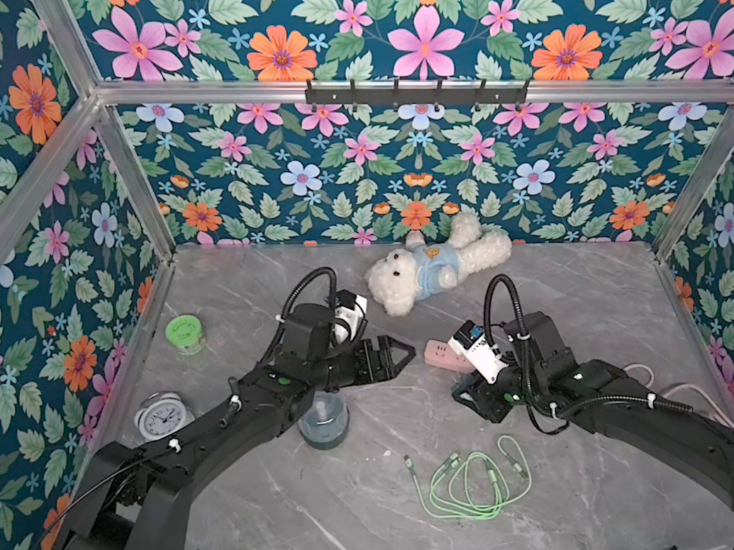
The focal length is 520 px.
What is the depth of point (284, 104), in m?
0.988
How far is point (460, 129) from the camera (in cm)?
103.2
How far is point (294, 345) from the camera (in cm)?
67.5
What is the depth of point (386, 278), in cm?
106.9
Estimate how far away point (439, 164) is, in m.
1.094
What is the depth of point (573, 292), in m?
1.149
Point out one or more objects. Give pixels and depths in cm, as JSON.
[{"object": "green USB cable", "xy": [472, 486], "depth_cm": 87.7}, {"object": "green round container", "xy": [184, 332], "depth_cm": 102.0}]
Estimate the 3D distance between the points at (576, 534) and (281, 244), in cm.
87.3
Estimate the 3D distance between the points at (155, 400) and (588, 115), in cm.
97.5
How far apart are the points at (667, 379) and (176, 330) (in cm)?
96.0
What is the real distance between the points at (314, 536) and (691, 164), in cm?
103.9
